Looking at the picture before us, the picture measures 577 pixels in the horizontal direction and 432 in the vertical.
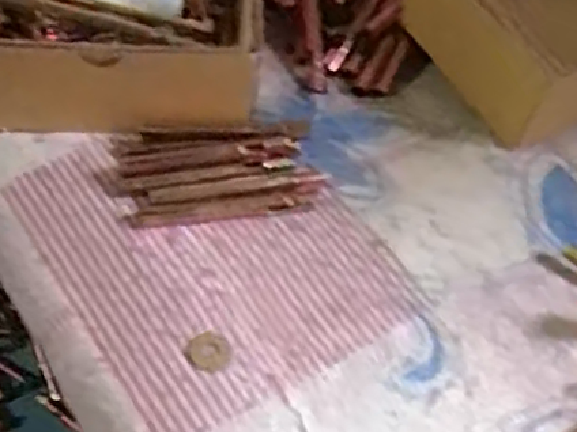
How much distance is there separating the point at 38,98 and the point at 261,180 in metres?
0.142

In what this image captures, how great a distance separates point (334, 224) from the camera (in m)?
0.508

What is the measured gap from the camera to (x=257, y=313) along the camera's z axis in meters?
0.459

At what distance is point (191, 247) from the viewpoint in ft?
1.578

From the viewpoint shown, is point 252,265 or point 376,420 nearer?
point 376,420

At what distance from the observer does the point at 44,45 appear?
18.88 inches

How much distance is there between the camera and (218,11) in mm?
594

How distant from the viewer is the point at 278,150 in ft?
1.714

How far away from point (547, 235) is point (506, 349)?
0.085 metres

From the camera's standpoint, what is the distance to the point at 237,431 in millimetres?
413

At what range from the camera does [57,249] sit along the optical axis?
47.7cm

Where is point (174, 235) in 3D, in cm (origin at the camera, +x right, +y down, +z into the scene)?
(-6.4, 1.1, 48.3)

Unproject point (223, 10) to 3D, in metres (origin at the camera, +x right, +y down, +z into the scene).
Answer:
(-0.045, -0.141, 0.595)

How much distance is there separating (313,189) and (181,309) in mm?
118

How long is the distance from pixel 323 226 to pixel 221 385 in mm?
122

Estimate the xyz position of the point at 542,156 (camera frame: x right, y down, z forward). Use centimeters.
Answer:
(15.8, -3.7, 55.8)

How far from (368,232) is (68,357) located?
0.183 meters

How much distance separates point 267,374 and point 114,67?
19.8 cm

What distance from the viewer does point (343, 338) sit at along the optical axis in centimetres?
46.0
